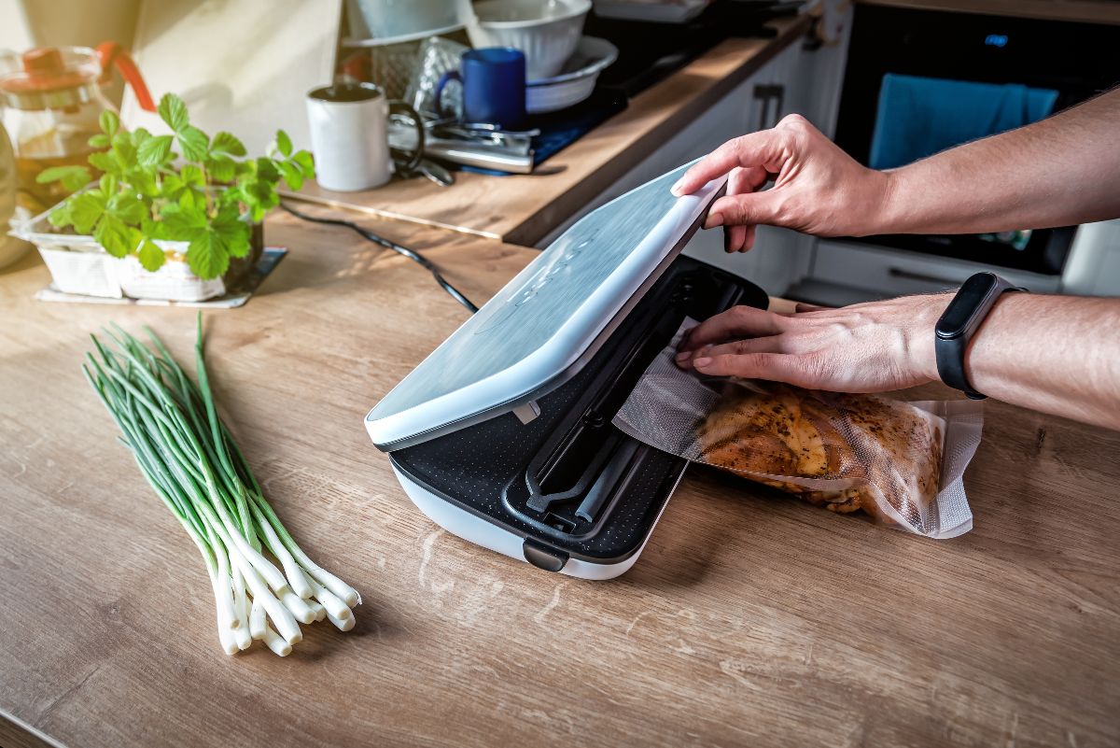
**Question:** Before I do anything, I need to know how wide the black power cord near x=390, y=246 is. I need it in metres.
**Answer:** 0.007

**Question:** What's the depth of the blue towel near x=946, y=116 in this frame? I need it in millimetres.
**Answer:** 2106

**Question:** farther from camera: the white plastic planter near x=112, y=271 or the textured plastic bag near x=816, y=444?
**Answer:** white plastic planter

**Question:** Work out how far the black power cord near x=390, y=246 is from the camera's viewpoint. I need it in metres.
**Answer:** 1.195

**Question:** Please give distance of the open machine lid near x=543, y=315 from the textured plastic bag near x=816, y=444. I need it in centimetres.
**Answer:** 22.2

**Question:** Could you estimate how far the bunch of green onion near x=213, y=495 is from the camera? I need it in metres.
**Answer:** 0.837

